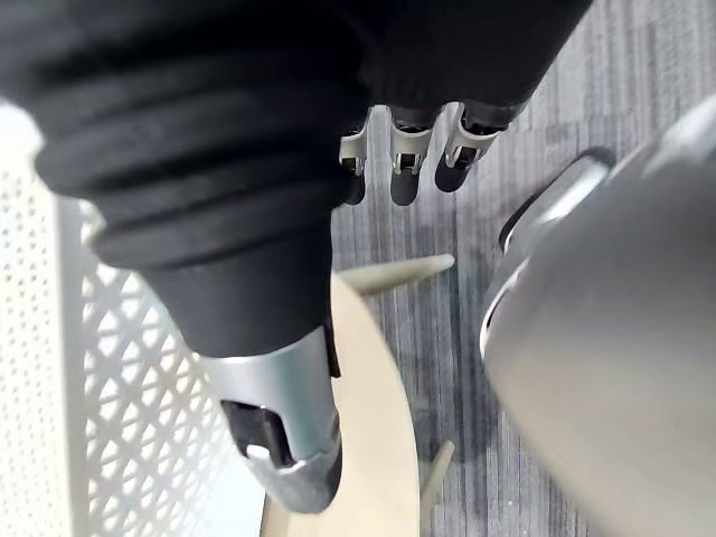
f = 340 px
(1) So how far is the spot at pixel [610, 321] from the spot at pixel [69, 452]? Report lengths in m.
Solution: 0.173
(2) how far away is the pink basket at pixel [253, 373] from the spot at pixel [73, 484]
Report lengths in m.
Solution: No pink basket in view.
(3) Point to the basket, then give the depth in m.
Solution: [134, 380], 0.132 metres
